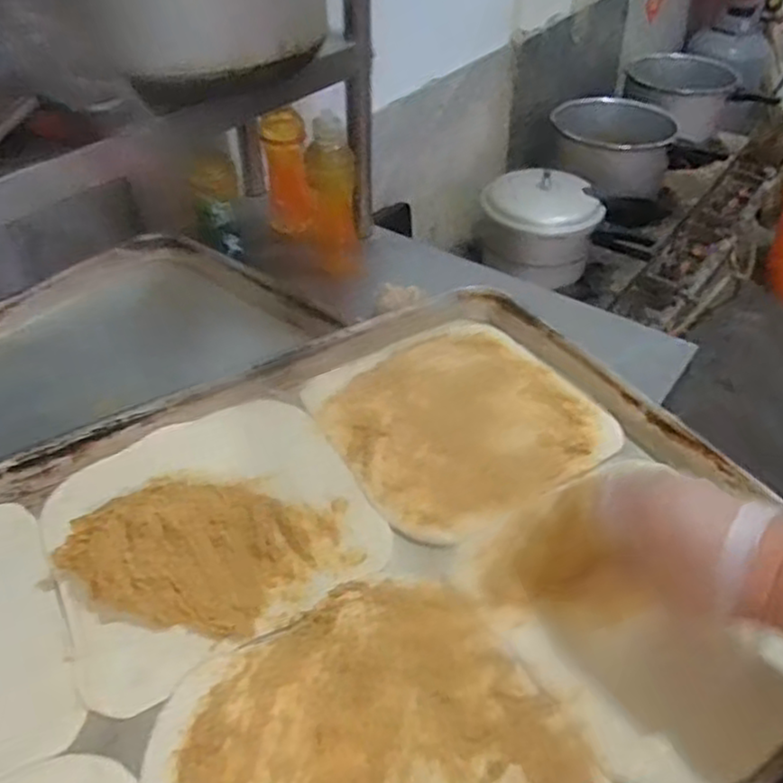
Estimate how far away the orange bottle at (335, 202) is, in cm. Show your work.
Edge pixels: (326, 110), (337, 274)
Physical size ≈ 23.3 cm
Size in the image = √((337 - 326)² + (274 - 110)²) = 164 px
Focal length ≈ 710 px
Distance from the camera = focal length × physical size / size in the image = 710 × 23.3 / 164 = 100.9 cm
